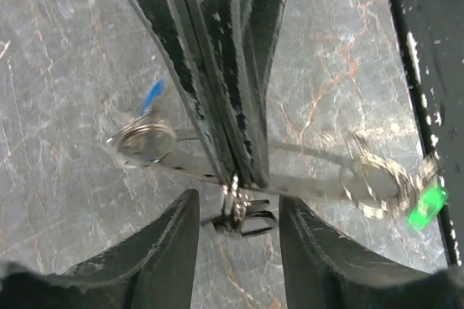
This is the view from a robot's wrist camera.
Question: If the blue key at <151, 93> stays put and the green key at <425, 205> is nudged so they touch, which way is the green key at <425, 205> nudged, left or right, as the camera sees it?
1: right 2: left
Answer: 2

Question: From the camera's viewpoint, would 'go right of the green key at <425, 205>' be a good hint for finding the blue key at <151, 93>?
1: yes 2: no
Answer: 2

